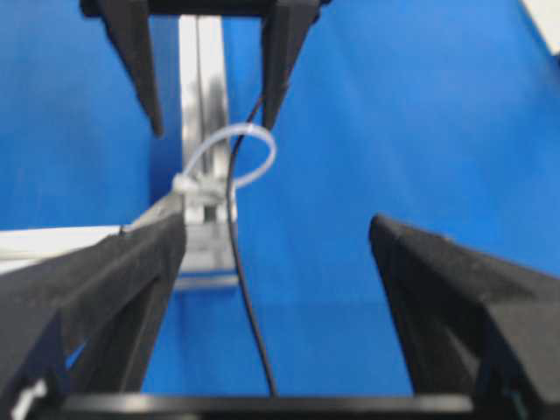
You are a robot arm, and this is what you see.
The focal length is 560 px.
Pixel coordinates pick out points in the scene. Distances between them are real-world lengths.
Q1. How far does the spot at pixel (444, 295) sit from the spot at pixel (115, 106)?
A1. 33.2 cm.

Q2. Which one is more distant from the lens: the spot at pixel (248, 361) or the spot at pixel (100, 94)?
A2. The spot at pixel (100, 94).

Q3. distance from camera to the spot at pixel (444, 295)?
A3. 9.8 cm.

